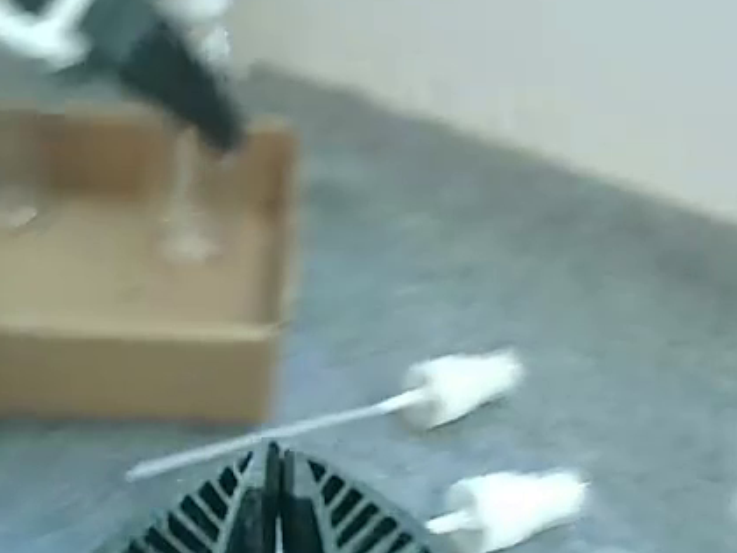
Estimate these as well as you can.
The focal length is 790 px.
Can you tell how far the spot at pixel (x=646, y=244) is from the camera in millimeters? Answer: roughly 411 mm
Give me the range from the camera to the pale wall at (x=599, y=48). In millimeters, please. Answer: roughly 428 mm
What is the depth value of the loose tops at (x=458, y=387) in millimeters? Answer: roughly 279 mm
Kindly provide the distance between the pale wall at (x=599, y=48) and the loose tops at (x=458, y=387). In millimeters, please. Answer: roughly 235 mm
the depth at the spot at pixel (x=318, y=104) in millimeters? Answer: roughly 495 mm
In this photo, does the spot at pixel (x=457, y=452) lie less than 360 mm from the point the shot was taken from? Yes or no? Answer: yes
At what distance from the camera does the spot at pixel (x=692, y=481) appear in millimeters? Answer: roughly 283 mm
